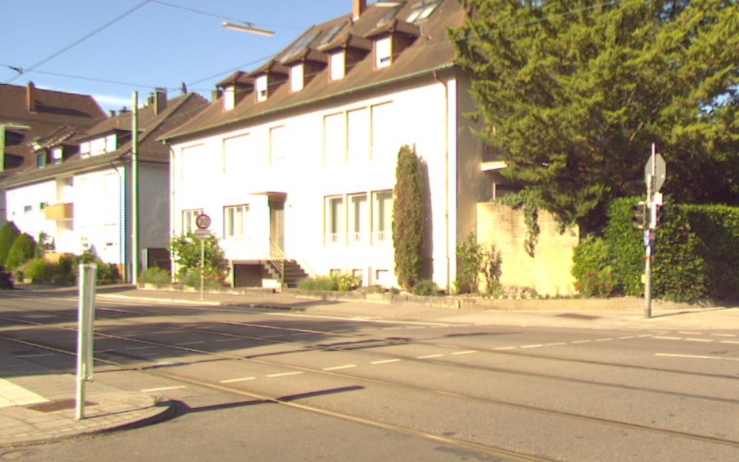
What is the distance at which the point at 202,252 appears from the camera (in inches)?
1499

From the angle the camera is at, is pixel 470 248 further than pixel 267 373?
Yes

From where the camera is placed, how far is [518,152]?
68.7 feet

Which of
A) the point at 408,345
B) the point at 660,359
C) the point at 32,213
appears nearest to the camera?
the point at 660,359

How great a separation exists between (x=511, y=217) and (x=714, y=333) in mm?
9250

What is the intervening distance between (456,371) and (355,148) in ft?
68.6

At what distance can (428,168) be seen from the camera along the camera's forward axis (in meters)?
27.1

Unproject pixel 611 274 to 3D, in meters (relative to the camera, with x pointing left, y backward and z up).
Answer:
(-6.86, -21.70, -1.18)

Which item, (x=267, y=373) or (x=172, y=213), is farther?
(x=172, y=213)

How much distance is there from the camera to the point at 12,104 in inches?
3172

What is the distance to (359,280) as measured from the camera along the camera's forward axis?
29.9m

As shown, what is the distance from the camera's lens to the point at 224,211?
128ft

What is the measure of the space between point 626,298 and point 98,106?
2900 inches

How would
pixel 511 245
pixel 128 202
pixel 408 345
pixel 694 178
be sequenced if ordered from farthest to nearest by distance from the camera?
1. pixel 128 202
2. pixel 511 245
3. pixel 694 178
4. pixel 408 345

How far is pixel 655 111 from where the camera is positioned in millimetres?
20894

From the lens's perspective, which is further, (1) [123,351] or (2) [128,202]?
(2) [128,202]

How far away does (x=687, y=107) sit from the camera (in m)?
19.7

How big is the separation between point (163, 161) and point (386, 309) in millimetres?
29491

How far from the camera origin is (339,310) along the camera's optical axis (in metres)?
24.9

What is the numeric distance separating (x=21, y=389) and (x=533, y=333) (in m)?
9.76

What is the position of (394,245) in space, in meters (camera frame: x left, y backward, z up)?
(-0.89, -26.69, -0.47)

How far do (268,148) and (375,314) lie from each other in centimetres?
1451

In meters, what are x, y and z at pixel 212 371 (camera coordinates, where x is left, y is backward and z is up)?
(2.04, -11.07, -1.83)
